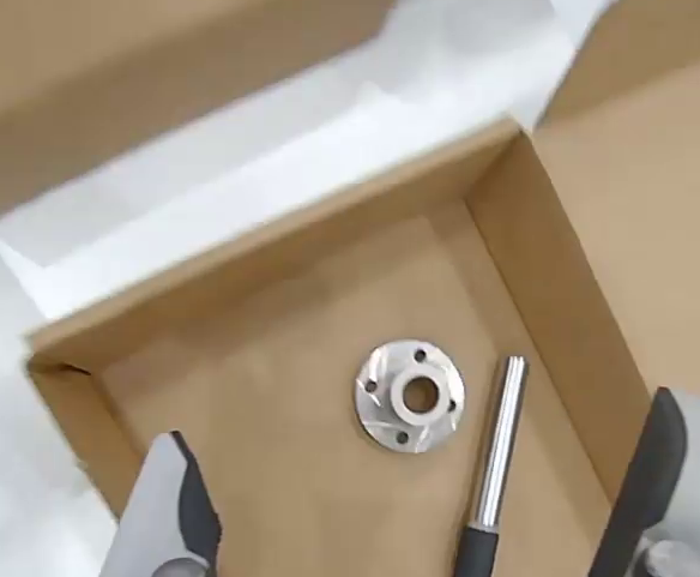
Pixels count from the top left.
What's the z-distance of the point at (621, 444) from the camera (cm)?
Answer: 25.8
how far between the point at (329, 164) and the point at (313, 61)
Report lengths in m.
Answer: 0.048
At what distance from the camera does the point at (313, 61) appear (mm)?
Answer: 305
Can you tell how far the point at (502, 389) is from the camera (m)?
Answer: 0.285
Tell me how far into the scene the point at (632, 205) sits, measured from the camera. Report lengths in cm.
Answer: 24.9
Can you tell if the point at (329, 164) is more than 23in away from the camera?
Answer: nope
